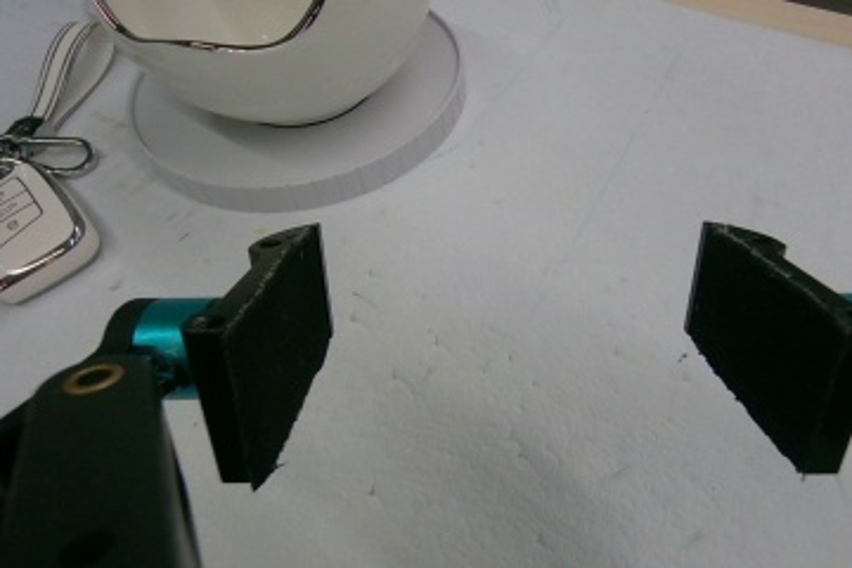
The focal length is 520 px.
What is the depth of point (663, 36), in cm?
29.4
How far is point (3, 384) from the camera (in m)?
0.184
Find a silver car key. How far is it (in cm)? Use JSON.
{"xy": [31, 230], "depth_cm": 20.3}
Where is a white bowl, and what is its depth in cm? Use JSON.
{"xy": [278, 62], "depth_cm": 18.1}
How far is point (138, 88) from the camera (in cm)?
25.7
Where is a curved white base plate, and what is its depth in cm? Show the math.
Position in the image: (244, 166)
Edge pixels: (152, 159), (461, 90)
Size in the image = √((461 - 152)² + (159 - 90)²) = 317 px
Real size ≈ 14.7 cm
Distance = focal length × real size / size in the image = 520 × 14.7 / 317 = 24.1 cm
